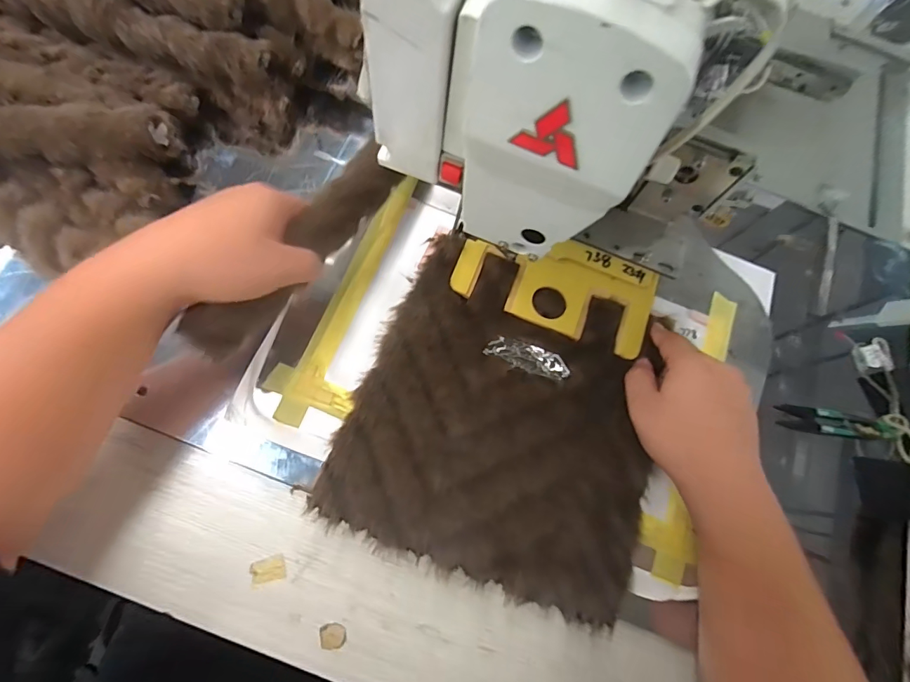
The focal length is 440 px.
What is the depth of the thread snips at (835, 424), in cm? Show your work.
Endpoints: (779, 419), (895, 435)
True size: about 10.9 cm
Size in pixels = sqrt((895 - 779)^2 + (435 - 419)^2) = 117 px
Distance from the camera = focal length * true size / size in pixels = 440 * 10.9 / 117 = 41.0 cm
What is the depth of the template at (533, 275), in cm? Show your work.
Endpoints: (462, 247), (648, 318)
True size: about 18.5 cm
Size in pixels = sqrt((648 - 462)^2 + (318 - 247)^2) = 199 px
Distance from the camera = focal length * true size / size in pixels = 440 * 18.5 / 199 = 40.9 cm
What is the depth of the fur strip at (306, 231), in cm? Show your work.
Endpoints: (198, 348), (390, 169)
True size: about 20.3 cm
Size in pixels = sqrt((390 - 198)^2 + (348 - 169)^2) = 262 px
Distance from the camera = focal length * true size / size in pixels = 440 * 20.3 / 262 = 34.1 cm
